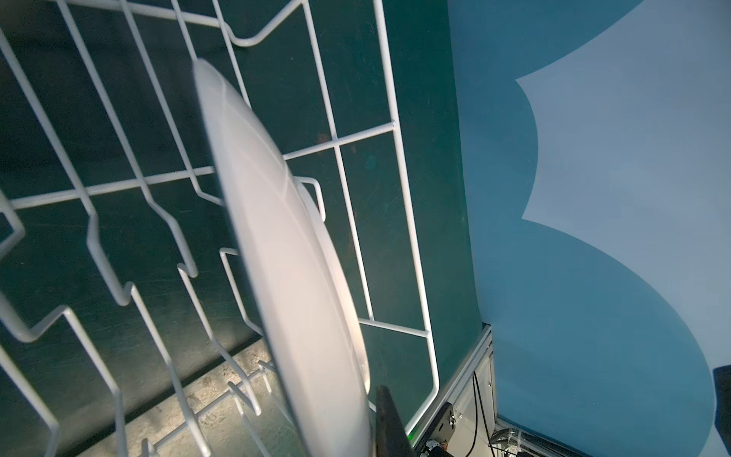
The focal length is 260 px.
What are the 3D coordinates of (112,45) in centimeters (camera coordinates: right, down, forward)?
(-13.2, -9.9, 13.6)

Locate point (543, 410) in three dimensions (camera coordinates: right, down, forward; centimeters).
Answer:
(42.4, 36.3, 59.2)

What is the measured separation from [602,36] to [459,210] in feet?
0.84

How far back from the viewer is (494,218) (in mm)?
475

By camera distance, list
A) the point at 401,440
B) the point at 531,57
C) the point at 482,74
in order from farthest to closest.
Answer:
the point at 482,74 > the point at 531,57 > the point at 401,440

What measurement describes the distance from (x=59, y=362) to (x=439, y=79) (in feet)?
1.49

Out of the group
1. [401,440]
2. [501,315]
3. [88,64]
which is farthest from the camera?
[501,315]

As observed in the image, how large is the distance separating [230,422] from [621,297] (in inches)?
21.93

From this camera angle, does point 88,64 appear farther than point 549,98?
No

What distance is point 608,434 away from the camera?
1.690 feet

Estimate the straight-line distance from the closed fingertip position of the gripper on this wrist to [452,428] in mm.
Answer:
523

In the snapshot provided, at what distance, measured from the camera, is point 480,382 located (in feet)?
1.89

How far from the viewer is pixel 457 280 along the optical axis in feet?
1.53

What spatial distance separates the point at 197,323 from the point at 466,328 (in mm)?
479

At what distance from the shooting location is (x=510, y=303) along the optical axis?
1.737ft

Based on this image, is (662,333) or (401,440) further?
(662,333)

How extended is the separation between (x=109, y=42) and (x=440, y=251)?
399 millimetres

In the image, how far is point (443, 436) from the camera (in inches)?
18.63

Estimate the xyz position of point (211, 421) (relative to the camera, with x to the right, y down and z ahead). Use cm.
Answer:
(-11.7, 13.0, 20.0)

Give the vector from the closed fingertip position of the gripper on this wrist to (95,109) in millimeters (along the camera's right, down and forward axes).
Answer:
(-140, -117, 40)

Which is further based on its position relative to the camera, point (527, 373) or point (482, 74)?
point (527, 373)

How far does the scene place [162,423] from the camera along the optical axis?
177 millimetres

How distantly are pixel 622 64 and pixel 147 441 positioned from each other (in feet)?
1.88

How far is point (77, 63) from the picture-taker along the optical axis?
129 mm

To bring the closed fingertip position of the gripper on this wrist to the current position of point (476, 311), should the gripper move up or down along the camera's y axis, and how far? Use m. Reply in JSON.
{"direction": "down", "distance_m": 0.084}

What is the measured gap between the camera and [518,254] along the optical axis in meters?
0.48

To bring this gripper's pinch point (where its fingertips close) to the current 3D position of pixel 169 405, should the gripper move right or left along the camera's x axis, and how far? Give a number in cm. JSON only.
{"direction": "left", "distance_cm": 13.4}
